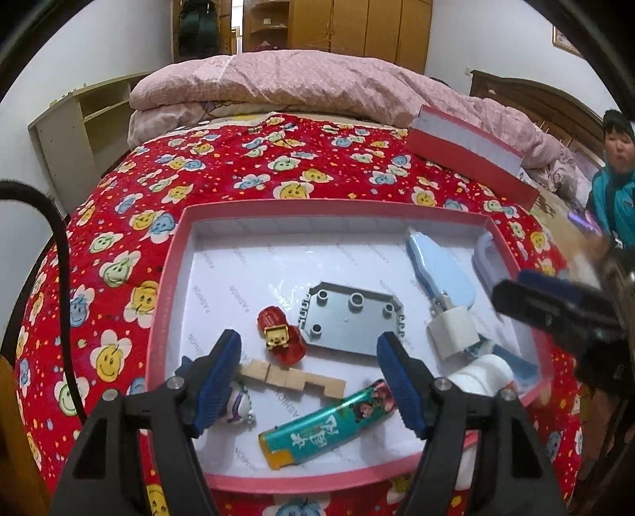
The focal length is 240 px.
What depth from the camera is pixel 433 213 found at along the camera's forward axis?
19.0cm

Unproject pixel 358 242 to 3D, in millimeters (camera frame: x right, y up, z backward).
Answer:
(42, 24, -195)

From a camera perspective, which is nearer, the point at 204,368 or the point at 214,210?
the point at 204,368

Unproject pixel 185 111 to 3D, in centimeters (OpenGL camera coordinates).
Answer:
(-34.2, 44.8, -50.9)

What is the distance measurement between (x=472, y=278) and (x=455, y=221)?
0.185 feet

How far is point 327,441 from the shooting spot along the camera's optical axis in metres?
0.11

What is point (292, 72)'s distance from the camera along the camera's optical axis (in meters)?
0.52

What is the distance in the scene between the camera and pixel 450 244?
0.679 feet

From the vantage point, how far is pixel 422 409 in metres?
0.07

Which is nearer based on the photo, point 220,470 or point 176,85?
point 220,470

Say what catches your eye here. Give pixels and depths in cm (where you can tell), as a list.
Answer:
- pink-rimmed shallow box (171, 277): 13.5 cm
- person (611, 174)
- white plug adapter (453, 334): 13.3 cm
- grey studded plate (353, 324): 15.2 cm
- light blue teardrop case (441, 269): 17.1 cm
- teal lighter (330, 429): 11.0 cm

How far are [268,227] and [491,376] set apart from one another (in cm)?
18.6

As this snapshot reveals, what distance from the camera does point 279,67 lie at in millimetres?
518

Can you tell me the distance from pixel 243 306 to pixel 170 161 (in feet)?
0.95

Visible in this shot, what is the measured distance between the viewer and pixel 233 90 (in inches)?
19.25

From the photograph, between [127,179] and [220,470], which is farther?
[127,179]

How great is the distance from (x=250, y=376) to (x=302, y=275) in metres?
0.08

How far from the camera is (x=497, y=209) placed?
245 millimetres
